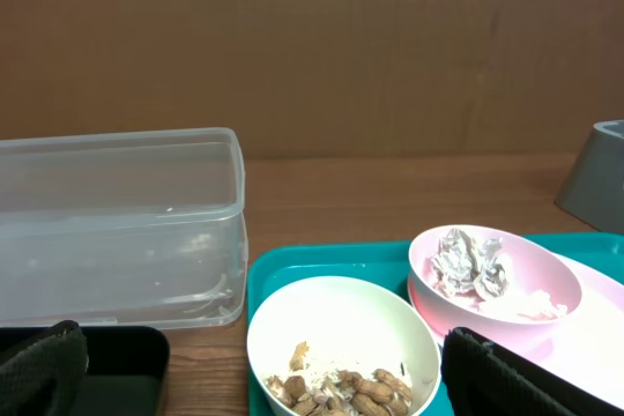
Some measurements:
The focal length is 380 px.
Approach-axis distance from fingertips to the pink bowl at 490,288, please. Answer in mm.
175 mm.
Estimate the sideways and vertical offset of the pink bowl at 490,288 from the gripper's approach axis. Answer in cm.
Right: 18 cm / down: 12 cm.
